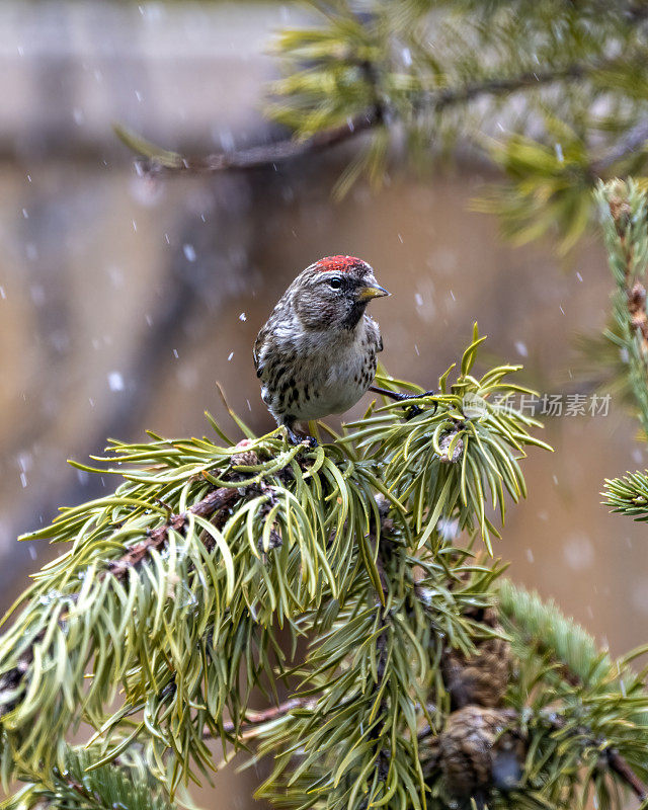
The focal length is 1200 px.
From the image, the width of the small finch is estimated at 5.7cm.
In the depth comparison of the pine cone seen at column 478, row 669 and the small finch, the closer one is the pine cone.
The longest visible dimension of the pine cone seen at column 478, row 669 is 4.0cm.
